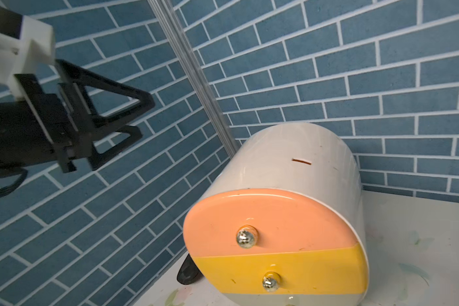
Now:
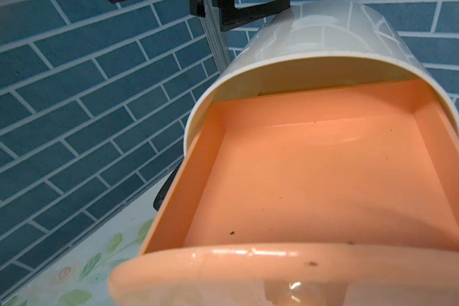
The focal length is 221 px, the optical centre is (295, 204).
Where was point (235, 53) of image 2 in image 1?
[240, 142]
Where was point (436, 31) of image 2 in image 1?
[384, 113]
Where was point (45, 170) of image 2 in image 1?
[100, 258]
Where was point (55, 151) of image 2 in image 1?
[107, 243]
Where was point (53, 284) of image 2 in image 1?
out of view
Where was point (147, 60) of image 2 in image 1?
[174, 163]
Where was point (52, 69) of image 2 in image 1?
[108, 186]
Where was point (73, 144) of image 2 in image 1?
[119, 236]
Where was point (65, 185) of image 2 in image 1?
[113, 268]
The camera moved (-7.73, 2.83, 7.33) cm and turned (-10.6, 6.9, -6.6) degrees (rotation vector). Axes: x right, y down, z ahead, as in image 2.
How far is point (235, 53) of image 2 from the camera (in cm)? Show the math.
In image 1: (240, 142)
Lens distortion: small, but non-square pixels can throw off triangulation
Estimated depth ≈ 60.9 cm
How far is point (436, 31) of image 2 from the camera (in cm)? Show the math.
In image 1: (384, 113)
Lens distortion: small, but non-square pixels can throw off triangulation
Estimated depth ≈ 36.7 cm
